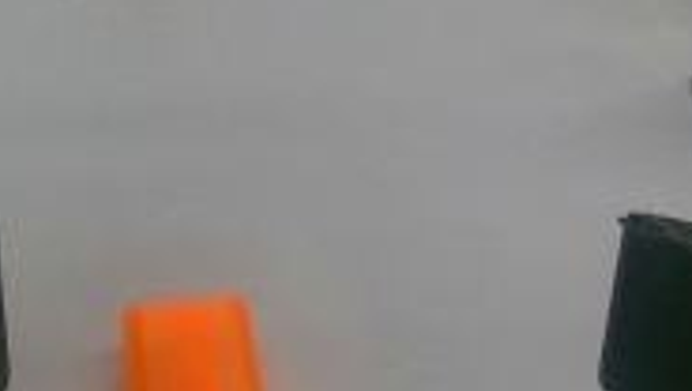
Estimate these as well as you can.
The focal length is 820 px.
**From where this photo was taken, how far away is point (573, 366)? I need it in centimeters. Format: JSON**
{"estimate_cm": 18.0}

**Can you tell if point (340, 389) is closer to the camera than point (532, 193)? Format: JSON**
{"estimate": true}

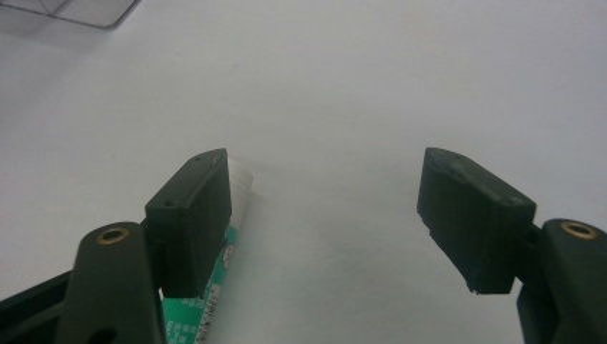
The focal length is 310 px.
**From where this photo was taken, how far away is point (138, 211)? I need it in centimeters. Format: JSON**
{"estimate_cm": 14.2}

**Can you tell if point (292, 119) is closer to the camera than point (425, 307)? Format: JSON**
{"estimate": false}

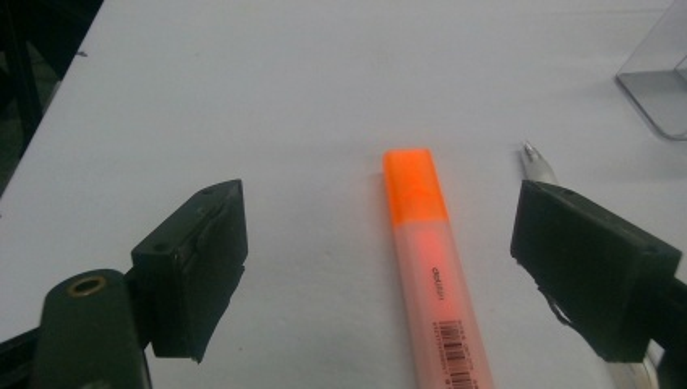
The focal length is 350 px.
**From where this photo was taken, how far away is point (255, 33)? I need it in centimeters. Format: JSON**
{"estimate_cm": 25.0}

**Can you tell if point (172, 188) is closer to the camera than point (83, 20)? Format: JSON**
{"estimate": true}

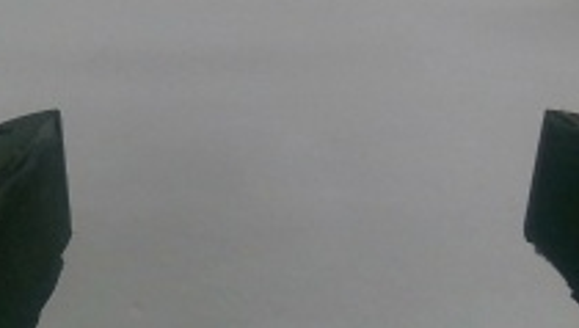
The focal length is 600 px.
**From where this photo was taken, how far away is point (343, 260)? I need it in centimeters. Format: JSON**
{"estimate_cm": 16.1}

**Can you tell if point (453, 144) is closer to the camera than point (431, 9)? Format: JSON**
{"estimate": true}

